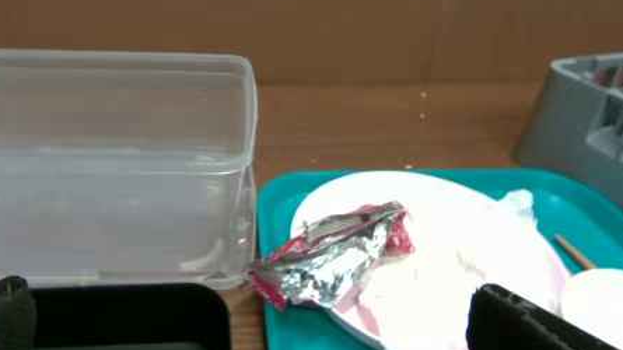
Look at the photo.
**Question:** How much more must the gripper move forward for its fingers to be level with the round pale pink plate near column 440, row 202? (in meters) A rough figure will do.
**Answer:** Along the tool axis, the round pale pink plate near column 440, row 202 sits beyond the tool tip by 0.25 meters.

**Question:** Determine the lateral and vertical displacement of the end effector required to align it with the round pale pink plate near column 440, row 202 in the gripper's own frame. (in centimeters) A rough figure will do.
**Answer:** In gripper coordinates, pointing the fingers straight at the round pale pink plate near column 440, row 202 calls for a shift of 16 centimeters right and 14 centimeters down.

